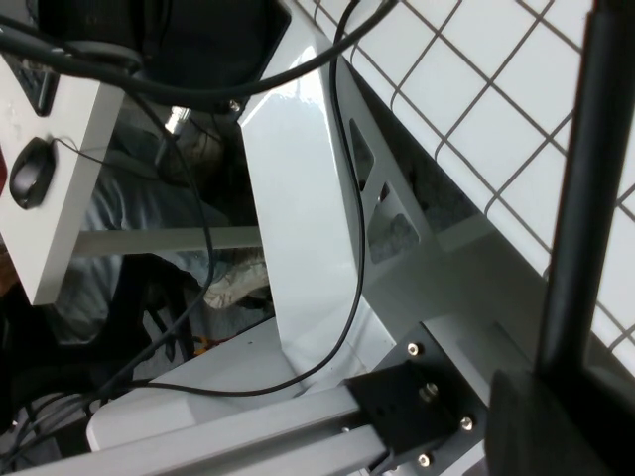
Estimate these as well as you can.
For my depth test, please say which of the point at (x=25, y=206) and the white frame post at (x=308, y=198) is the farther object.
the point at (x=25, y=206)

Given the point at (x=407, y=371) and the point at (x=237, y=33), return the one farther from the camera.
the point at (x=237, y=33)

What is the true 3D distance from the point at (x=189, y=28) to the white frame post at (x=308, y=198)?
14.4 cm

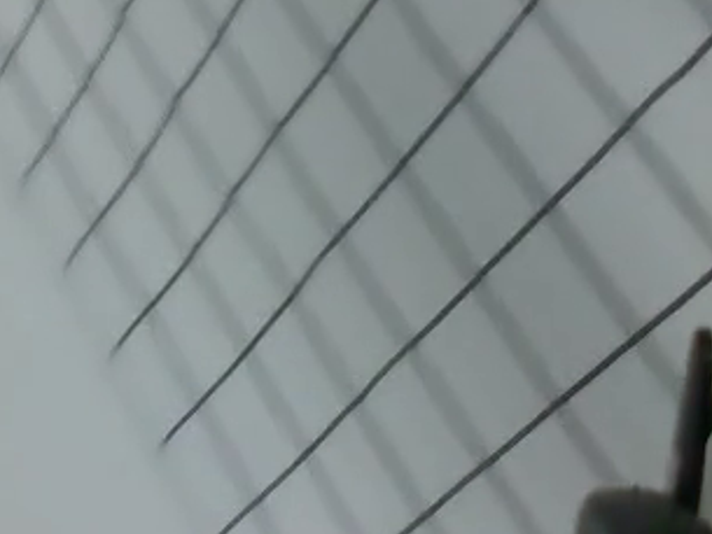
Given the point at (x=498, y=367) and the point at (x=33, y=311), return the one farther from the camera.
the point at (x=33, y=311)

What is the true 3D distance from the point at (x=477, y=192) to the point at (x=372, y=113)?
5.1 cm

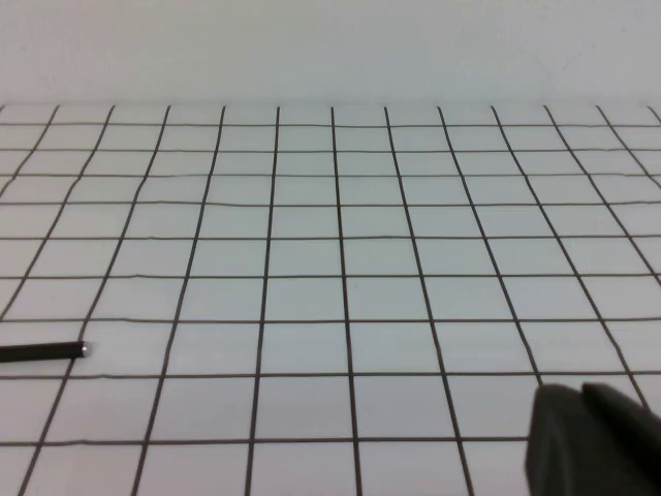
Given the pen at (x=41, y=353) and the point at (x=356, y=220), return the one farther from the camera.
the point at (x=356, y=220)

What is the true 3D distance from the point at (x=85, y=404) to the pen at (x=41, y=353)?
5.7 cm

